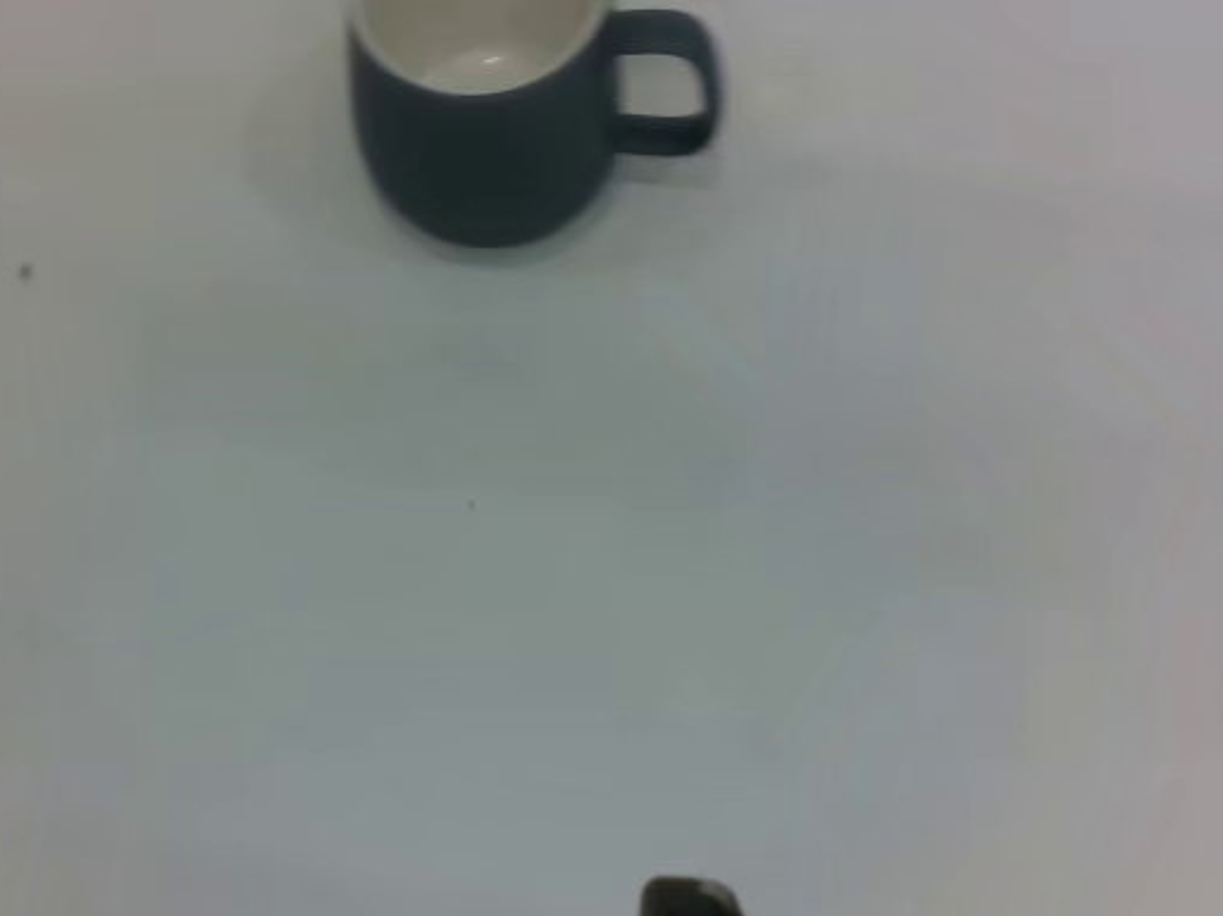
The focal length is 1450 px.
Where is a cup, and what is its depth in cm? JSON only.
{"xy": [494, 130], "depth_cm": 44.4}
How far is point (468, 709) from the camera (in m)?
0.459
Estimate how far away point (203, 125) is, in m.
0.532
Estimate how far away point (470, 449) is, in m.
0.486
